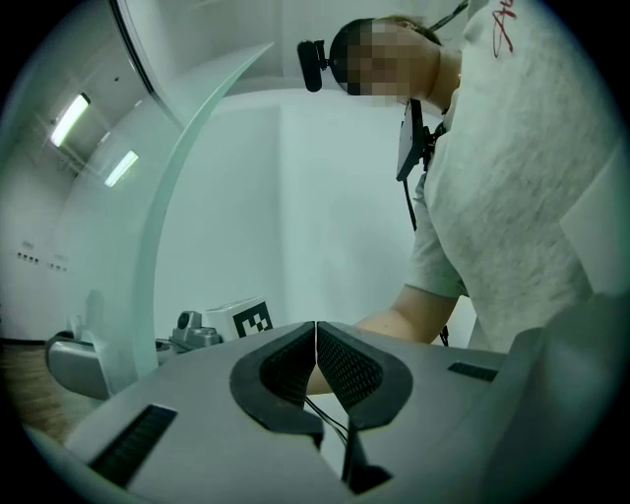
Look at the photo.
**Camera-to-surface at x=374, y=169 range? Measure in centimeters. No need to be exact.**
56 cm

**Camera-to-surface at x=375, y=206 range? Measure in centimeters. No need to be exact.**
51 cm

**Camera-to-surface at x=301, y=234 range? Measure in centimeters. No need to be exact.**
47 cm

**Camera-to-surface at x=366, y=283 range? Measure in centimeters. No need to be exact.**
44 cm

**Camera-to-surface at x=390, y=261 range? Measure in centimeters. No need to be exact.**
46 cm

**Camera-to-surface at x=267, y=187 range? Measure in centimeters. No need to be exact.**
51 cm

